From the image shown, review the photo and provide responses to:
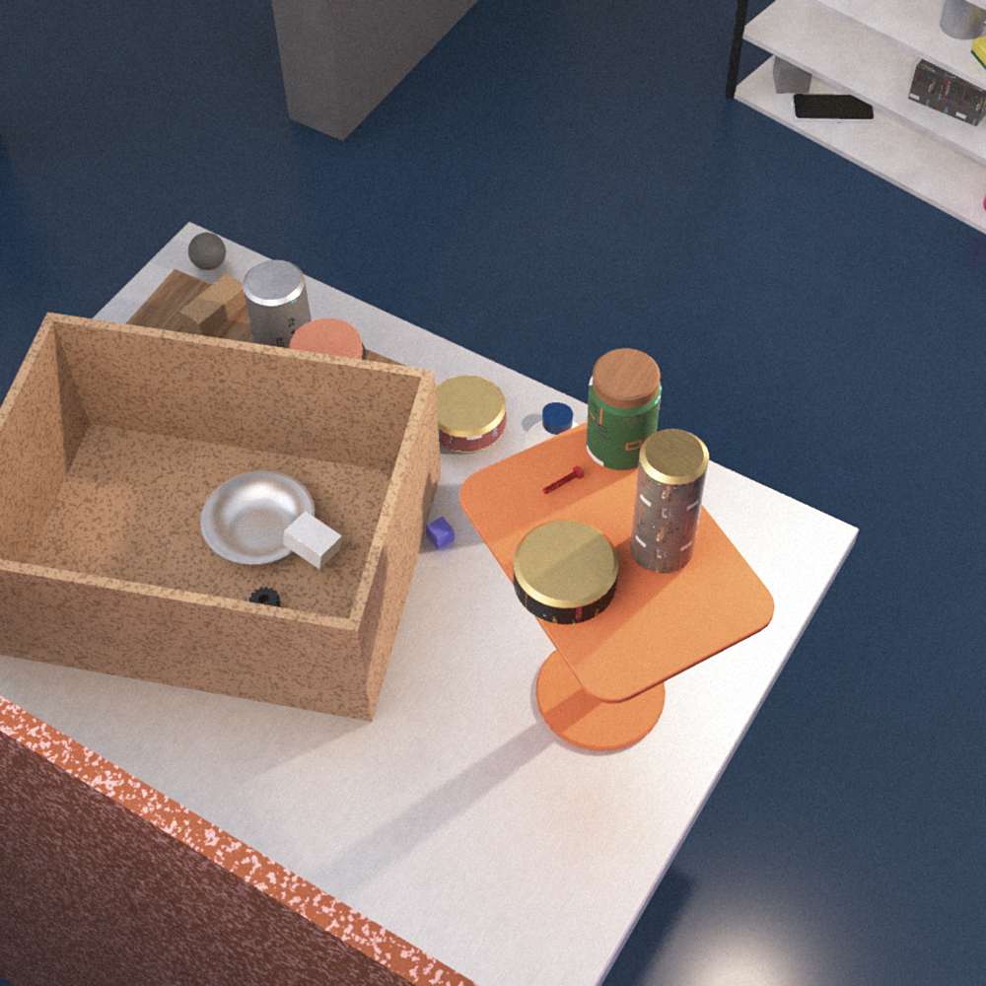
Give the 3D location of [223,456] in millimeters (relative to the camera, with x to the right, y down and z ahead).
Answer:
(-289, -40, 1703)

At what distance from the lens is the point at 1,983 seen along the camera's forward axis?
2.055 meters

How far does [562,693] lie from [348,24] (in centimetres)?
166.7

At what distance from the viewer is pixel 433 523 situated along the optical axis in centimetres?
162.8

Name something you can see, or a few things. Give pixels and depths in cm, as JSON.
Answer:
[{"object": "bowl", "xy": [253, 516], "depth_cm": 165.2}, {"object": "cube", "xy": [440, 532], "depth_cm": 162.1}]

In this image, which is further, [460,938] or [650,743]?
[650,743]

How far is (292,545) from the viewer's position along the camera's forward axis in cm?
158.9

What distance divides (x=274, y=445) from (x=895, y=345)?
52.91 inches

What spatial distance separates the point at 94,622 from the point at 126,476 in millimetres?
259

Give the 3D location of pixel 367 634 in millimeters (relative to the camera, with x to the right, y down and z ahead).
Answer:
(-113, 127, 1427)

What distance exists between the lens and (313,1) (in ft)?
8.958

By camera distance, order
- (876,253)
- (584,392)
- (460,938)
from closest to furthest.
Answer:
(460,938) < (584,392) < (876,253)

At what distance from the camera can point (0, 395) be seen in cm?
262.5

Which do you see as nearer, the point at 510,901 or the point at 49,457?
the point at 510,901

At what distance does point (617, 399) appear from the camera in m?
1.293

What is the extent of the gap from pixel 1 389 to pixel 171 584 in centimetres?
116.3

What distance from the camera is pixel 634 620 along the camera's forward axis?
128.5cm

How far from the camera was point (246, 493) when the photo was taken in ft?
5.451
